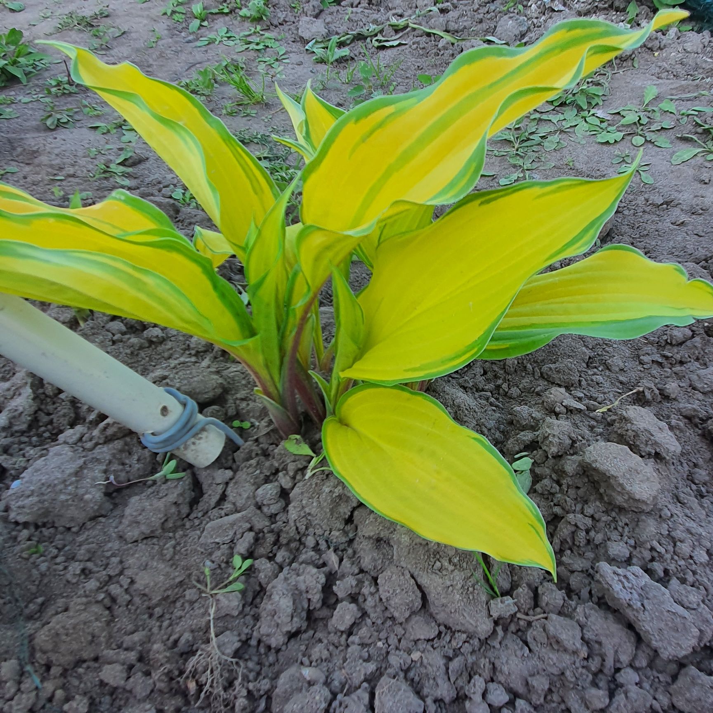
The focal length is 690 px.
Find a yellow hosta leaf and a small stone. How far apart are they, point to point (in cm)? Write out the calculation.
Yellow hosta leaf: at (449, 124), depth ≈ 28.9 cm
Small stone: at (649, 610), depth ≈ 31.4 cm
Gap in the image plane ≈ 23.2 cm
Depth gap = 31.4 - 28.9 = 2.5 cm
Straight-line distance = √(gap in the image plane² + depth gap²) = √(23.2² + 2.5²) = 23.3 cm
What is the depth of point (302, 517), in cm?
36.1
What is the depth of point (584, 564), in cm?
33.7
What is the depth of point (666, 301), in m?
0.326
